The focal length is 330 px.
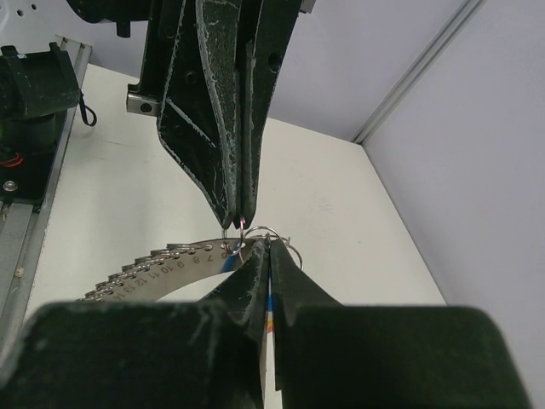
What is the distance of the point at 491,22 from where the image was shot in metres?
0.697

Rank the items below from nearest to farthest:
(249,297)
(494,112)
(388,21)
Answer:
(249,297), (494,112), (388,21)

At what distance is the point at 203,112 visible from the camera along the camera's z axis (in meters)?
0.169

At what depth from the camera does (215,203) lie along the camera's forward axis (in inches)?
6.04

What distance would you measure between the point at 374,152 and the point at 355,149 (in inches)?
2.59

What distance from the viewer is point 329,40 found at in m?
0.748

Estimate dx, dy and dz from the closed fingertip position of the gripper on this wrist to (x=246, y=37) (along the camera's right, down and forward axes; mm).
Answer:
(-12, -98, 8)

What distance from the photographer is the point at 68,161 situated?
1.542 ft

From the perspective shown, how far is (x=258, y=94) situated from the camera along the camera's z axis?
0.156 meters

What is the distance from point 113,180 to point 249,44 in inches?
15.73

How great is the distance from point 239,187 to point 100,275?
1.056ft

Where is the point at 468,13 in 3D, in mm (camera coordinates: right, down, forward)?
(442, -439, 743)

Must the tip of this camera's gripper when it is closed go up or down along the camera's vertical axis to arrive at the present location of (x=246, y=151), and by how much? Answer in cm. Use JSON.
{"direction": "up", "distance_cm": 4.3}

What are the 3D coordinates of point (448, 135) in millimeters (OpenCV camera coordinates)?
(397, -161, 748)

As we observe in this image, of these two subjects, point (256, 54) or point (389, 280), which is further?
point (389, 280)

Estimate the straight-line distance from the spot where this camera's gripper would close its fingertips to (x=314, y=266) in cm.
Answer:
42.8

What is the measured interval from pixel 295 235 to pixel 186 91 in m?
0.438

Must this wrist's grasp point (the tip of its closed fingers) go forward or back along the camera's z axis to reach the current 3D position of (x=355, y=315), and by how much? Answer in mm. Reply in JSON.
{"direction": "back", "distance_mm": 116}

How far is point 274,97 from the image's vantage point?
836mm

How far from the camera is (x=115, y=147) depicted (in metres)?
0.525

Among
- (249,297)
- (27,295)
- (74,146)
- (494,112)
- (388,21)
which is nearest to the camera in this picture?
(249,297)

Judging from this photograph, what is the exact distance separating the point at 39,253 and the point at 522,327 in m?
0.748

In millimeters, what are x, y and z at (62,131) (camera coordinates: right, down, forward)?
(-318, -113, 495)

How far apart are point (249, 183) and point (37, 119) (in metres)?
0.392

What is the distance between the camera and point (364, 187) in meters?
0.808

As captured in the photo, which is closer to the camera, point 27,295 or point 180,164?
point 180,164

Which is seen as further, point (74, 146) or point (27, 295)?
point (74, 146)
